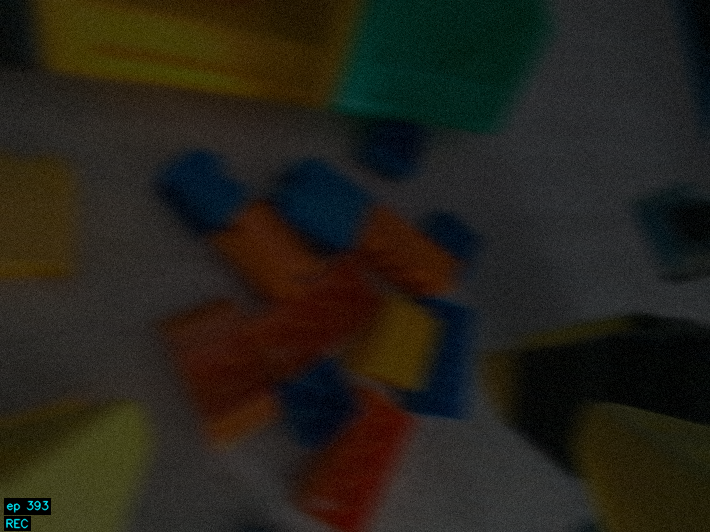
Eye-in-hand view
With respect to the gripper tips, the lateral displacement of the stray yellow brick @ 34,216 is 114 mm left.
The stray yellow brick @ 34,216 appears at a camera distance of 148 mm.
